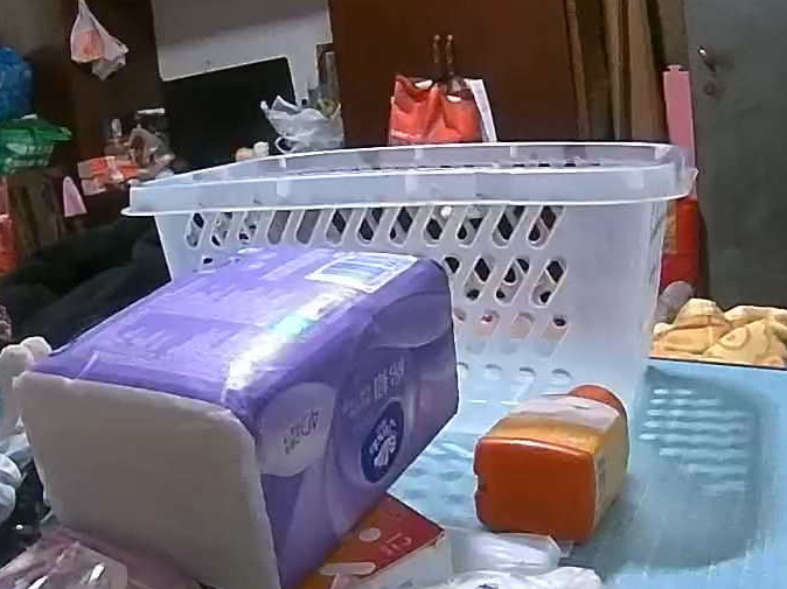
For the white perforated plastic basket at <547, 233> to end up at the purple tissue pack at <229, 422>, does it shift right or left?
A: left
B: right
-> A
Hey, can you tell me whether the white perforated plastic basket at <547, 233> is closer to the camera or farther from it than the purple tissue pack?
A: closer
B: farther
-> B
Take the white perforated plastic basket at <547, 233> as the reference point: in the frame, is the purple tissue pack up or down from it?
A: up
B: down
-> B
